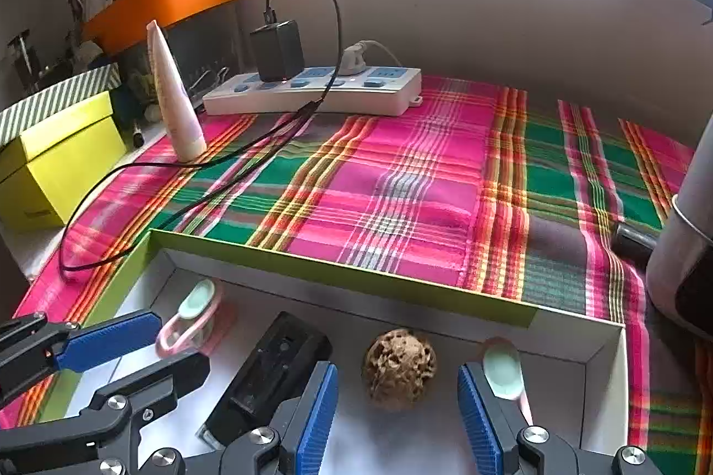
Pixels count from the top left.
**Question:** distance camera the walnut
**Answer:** 4.4 inches.

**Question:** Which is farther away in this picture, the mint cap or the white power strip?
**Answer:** The white power strip.

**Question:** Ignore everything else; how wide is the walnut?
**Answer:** 1.0 inches.

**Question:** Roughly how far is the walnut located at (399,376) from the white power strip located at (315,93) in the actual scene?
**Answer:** 11.2 inches.

